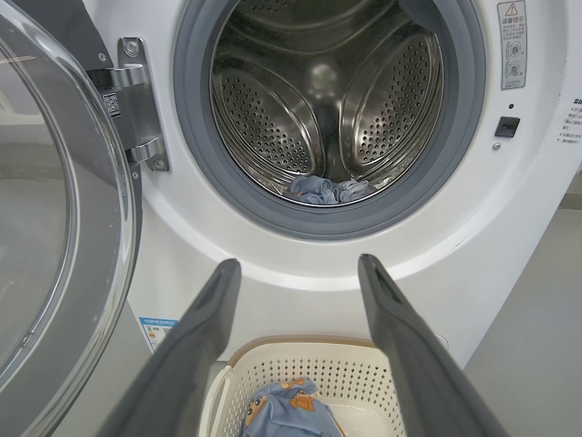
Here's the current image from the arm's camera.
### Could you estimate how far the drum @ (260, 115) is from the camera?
The depth is 63.1 cm.

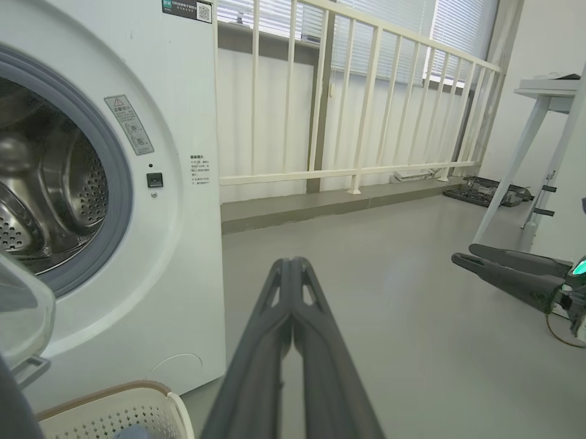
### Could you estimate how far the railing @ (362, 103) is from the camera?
The depth is 167.9 cm.

